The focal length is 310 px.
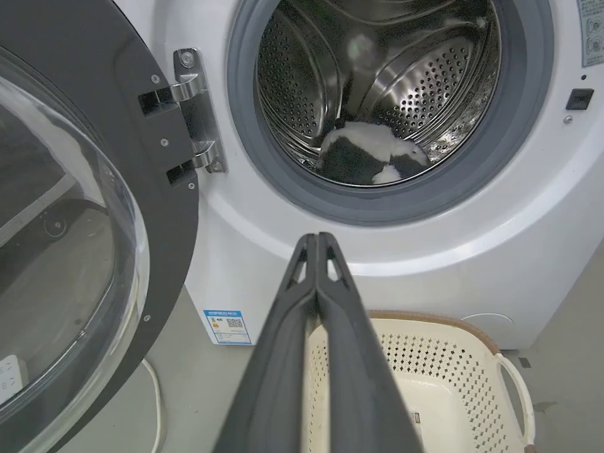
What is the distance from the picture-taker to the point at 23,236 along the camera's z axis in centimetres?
27.3

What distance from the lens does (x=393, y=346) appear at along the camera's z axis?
52.9 cm

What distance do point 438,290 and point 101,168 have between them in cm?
45.8

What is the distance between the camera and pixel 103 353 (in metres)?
0.26

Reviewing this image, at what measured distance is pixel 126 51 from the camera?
10.89 inches

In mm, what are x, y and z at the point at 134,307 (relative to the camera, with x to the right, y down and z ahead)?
(-143, 69, 267)

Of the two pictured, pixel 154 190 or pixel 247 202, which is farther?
pixel 247 202

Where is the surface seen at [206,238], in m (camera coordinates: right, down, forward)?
(-0.141, 0.018, 0.468)

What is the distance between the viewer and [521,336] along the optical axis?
52.9 cm

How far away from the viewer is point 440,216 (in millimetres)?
420

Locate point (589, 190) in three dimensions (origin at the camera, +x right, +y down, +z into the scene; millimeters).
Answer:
(353, -44, 355)

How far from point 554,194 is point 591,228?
0.08 meters

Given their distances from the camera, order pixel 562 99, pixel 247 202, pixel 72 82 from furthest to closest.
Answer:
pixel 247 202, pixel 562 99, pixel 72 82

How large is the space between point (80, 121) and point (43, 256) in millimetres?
131

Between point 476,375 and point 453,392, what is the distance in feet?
0.23

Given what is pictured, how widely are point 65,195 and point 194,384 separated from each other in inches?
18.31

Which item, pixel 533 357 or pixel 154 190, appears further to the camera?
pixel 533 357

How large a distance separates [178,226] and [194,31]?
0.682 feet

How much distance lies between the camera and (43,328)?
307mm

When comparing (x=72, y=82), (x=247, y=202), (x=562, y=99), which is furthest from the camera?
(x=247, y=202)

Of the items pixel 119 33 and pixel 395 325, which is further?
pixel 395 325

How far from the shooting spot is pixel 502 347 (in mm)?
550

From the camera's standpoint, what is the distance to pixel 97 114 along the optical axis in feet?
0.89
